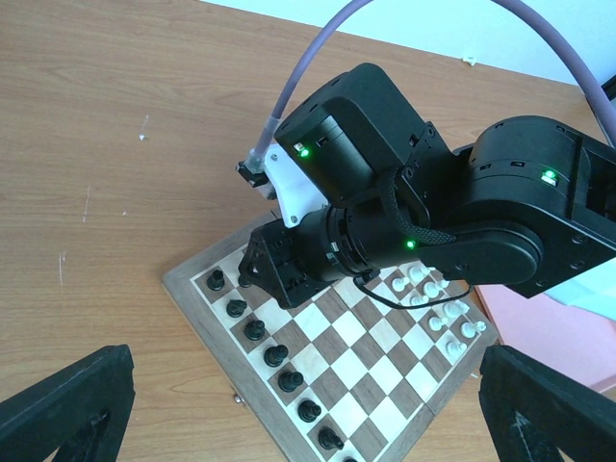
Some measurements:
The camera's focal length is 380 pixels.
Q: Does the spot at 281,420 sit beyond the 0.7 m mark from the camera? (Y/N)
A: N
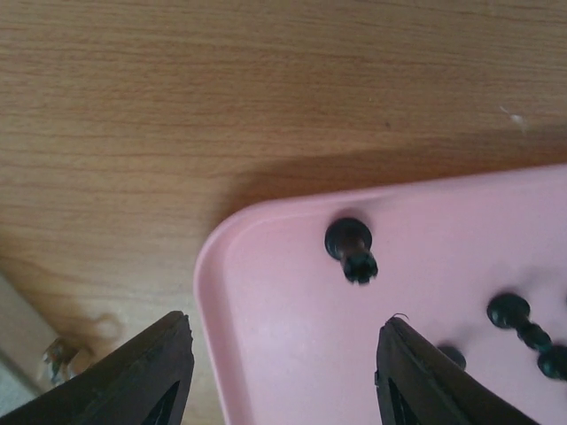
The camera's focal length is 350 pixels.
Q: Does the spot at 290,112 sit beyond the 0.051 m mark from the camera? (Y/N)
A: Y
